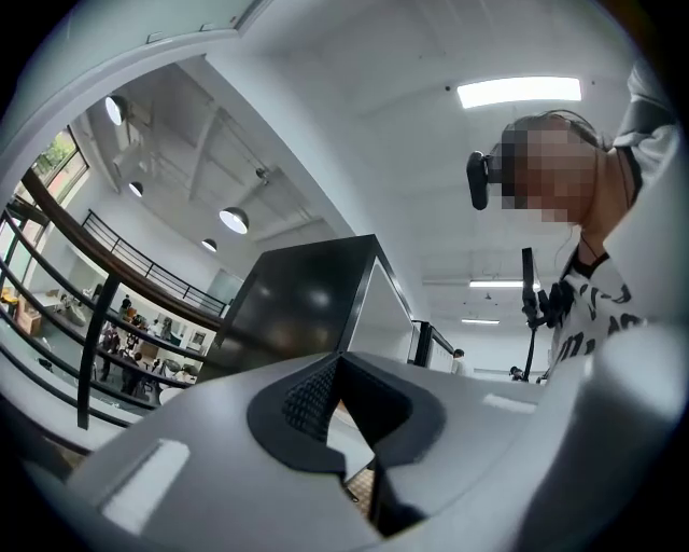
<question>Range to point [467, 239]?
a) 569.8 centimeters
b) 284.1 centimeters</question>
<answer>b)</answer>
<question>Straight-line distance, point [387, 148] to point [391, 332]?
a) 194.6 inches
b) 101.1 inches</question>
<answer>b)</answer>
